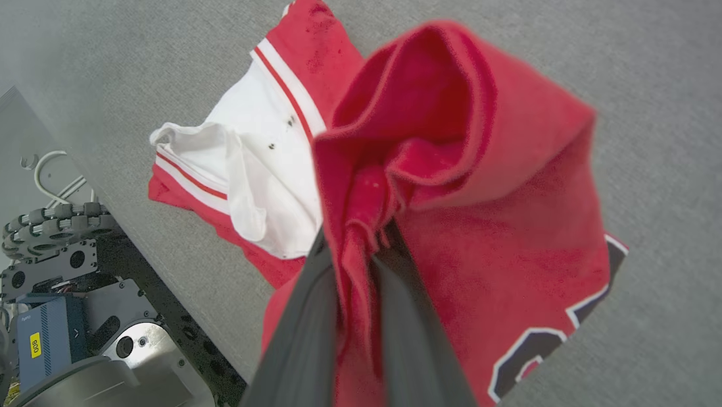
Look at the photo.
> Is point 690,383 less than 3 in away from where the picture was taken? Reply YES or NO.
NO
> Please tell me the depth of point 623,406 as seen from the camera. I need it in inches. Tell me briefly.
Estimated at 6.8 in.
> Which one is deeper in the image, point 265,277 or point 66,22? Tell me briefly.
Farther: point 66,22
